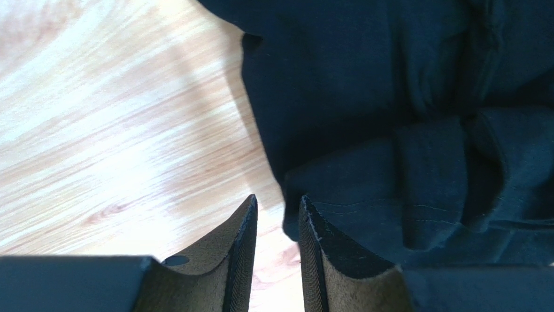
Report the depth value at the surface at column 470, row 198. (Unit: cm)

roughly 17 cm

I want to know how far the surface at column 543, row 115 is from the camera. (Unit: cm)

roughly 17 cm

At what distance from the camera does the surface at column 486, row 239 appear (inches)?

roughly 8 in

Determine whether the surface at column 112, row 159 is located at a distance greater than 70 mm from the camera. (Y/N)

Y

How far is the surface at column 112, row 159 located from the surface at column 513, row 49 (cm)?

roughly 23 cm

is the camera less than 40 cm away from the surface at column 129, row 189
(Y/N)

Y

